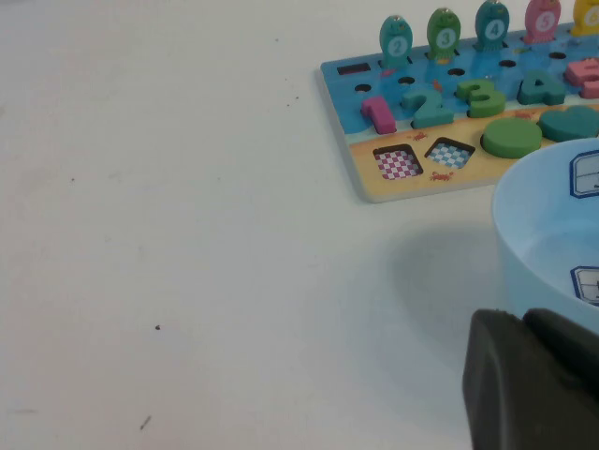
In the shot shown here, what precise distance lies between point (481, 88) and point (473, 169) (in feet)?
0.29

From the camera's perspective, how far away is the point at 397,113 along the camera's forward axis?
40.4 cm

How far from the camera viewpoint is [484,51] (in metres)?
0.46

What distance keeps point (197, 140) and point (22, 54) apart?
286 mm

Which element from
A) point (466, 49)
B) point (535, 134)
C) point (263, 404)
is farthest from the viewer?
point (466, 49)

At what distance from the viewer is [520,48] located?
1.504 feet

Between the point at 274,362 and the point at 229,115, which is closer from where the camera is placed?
the point at 274,362

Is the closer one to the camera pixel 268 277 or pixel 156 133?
pixel 268 277

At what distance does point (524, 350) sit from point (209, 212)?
0.908ft

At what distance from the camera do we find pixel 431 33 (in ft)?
1.47

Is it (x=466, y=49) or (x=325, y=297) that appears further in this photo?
(x=466, y=49)

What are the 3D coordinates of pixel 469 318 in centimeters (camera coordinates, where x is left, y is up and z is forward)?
(-7.9, -4.1, 26.9)

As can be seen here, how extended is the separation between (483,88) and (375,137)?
90mm

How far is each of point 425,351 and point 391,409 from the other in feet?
0.11

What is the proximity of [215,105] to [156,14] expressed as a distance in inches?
9.23

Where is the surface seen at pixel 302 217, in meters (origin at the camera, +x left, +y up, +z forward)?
(-0.001, 0.007, 0.338)

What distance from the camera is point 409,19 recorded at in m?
0.54

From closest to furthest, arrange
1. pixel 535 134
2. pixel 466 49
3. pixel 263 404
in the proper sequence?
pixel 263 404
pixel 535 134
pixel 466 49

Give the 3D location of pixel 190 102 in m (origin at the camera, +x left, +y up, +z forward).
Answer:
(0.090, 0.104, 0.464)

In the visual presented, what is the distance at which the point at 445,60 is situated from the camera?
0.46m

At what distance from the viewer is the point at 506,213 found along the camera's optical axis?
0.887 ft

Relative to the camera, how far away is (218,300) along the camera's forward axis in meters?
0.30

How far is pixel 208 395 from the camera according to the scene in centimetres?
25.4
